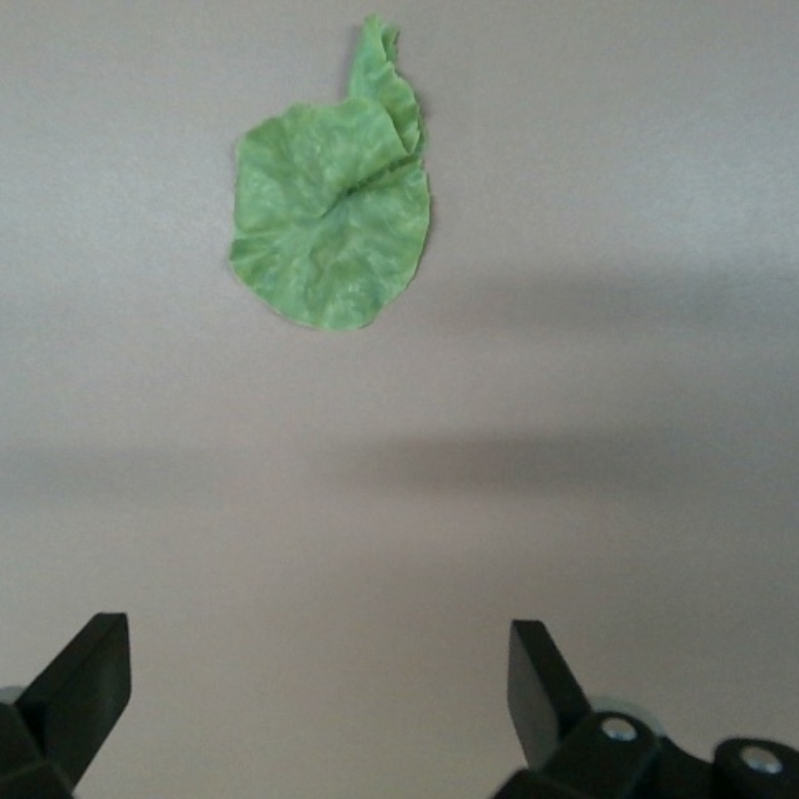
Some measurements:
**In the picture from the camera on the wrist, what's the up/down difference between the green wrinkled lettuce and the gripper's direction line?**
Up by 6.0 inches

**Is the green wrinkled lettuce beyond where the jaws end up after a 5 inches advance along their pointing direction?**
Yes

